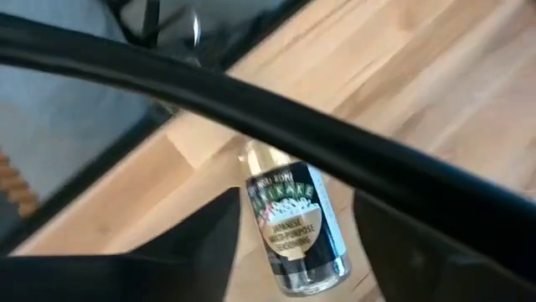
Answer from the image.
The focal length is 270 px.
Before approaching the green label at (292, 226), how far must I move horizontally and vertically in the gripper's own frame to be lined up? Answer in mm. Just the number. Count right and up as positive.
3, -55
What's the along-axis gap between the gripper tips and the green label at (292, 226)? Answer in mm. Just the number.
58
